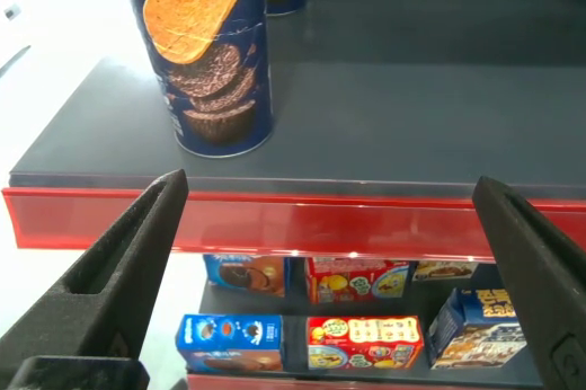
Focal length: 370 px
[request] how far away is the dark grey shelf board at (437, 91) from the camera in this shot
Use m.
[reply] 0.272 m.
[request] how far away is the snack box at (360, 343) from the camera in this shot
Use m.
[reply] 0.463 m.
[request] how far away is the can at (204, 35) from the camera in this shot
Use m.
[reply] 0.177 m.
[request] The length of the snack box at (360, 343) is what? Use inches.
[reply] 5.7 in.
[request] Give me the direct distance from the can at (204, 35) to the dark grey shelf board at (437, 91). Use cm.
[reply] 17.6 cm.
